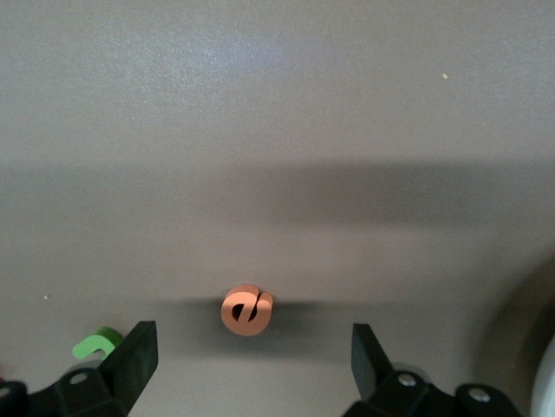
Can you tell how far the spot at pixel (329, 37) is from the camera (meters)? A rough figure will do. 0.15 meters
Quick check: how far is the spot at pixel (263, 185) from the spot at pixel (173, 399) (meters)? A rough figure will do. 0.14 meters
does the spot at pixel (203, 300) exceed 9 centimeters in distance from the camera Yes
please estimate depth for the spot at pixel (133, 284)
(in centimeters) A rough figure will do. 18 centimeters
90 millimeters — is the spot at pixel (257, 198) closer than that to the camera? No
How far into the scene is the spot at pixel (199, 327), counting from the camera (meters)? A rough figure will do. 0.19 meters
